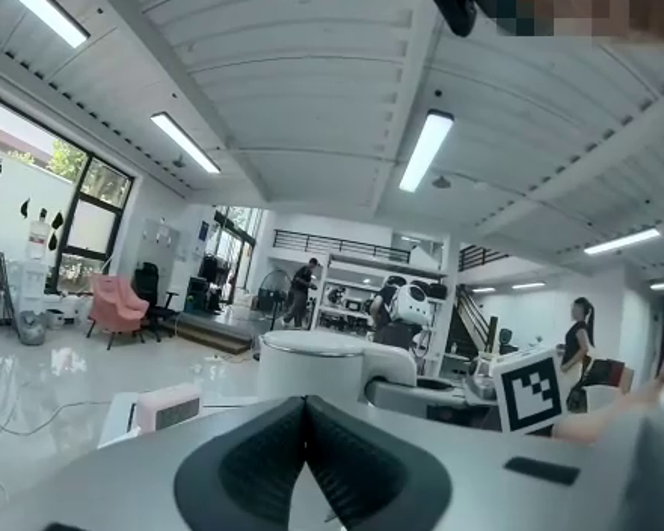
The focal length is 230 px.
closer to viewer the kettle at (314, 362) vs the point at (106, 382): the kettle at (314, 362)
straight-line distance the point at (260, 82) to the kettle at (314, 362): 2.37 m
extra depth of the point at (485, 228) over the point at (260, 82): 1.81 m
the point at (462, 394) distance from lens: 0.19 m
